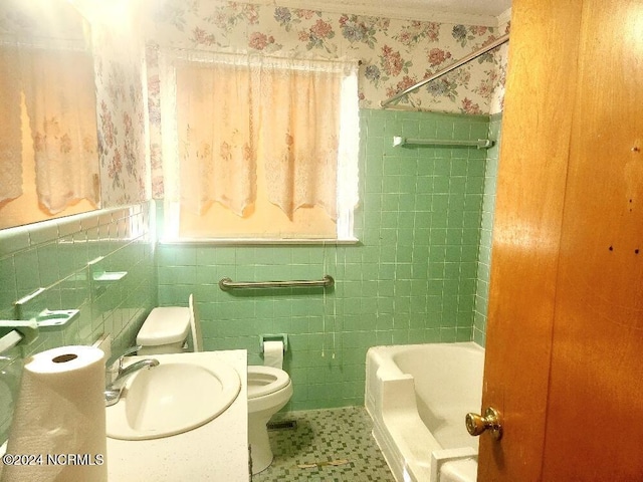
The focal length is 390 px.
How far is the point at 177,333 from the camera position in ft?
5.34

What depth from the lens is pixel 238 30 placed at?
2.07m

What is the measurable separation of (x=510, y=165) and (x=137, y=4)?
1.95 m

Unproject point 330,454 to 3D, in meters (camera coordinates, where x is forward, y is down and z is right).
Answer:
(2.08, 1.15, 0.05)

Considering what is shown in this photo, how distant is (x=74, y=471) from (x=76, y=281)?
60 cm

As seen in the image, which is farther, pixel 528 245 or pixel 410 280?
pixel 410 280

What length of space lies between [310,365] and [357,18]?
2043 millimetres

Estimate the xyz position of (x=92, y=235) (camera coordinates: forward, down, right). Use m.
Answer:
(1.20, -0.02, -0.71)

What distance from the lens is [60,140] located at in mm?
1004

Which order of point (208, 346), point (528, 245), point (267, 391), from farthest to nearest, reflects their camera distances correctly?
point (208, 346)
point (267, 391)
point (528, 245)

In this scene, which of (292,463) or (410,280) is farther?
(410,280)

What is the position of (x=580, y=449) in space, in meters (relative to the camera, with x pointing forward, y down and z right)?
(0.60, 0.33, 0.40)

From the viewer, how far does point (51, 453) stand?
22.5 inches

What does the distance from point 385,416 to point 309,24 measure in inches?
84.9

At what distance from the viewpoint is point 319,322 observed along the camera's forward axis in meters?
2.37

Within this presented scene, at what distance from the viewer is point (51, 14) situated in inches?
37.8

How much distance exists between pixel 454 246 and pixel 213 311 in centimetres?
154

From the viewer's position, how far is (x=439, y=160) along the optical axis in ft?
7.74

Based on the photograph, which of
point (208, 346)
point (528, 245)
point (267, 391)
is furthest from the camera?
point (208, 346)

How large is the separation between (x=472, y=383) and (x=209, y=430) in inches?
75.5

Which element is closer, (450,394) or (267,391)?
(267,391)

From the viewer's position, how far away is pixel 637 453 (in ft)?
1.67

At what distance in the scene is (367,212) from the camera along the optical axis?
2328 millimetres
